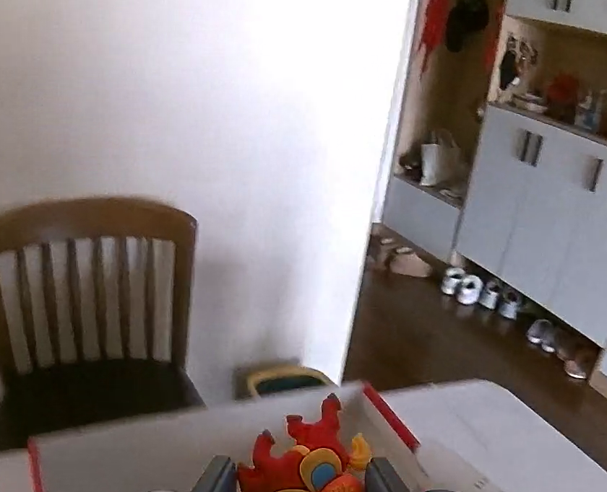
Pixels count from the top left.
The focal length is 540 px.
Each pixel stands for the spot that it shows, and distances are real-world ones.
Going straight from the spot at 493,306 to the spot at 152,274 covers 1.95m.
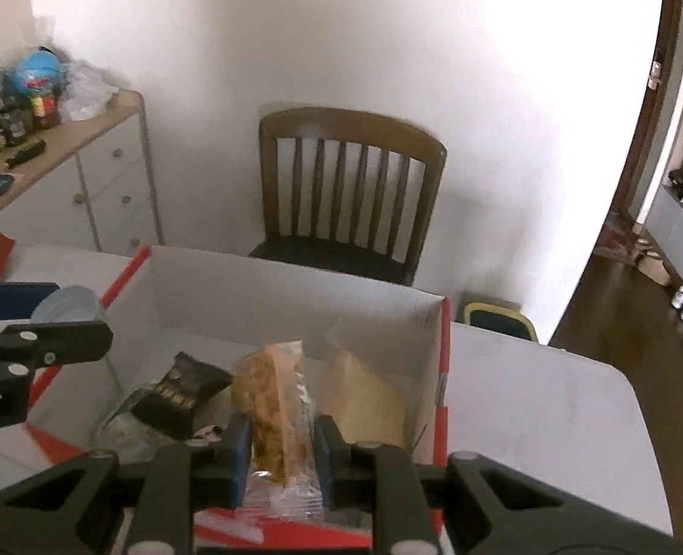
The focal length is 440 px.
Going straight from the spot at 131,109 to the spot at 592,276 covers 2.17m.
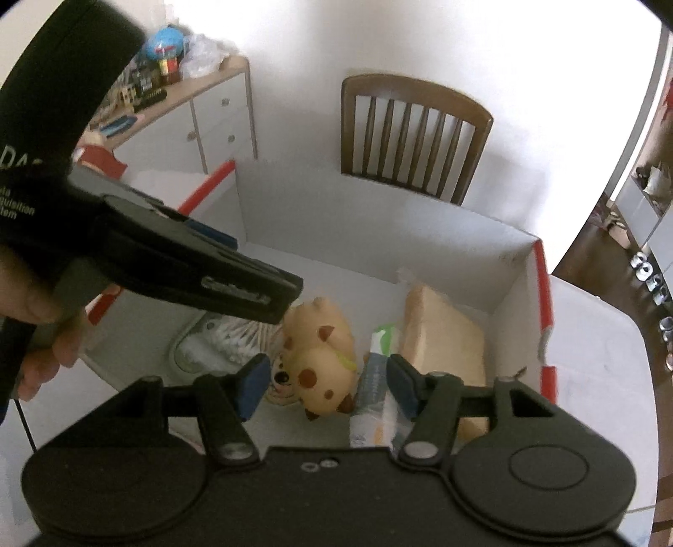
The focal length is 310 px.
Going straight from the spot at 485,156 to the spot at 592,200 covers 0.44m.
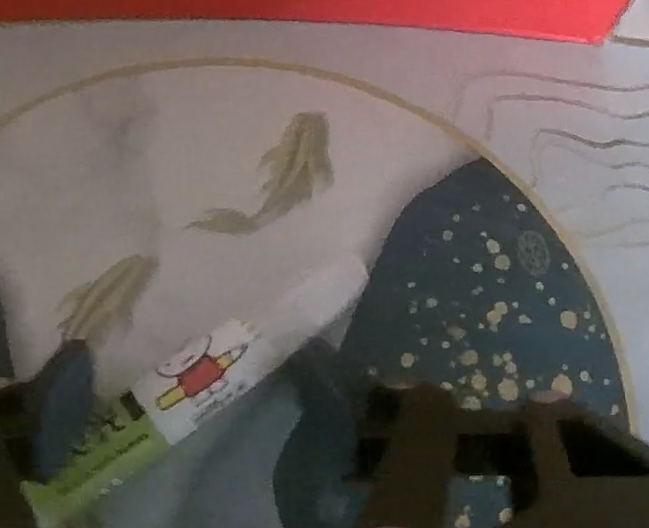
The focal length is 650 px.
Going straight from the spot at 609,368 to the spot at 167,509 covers 0.13m.
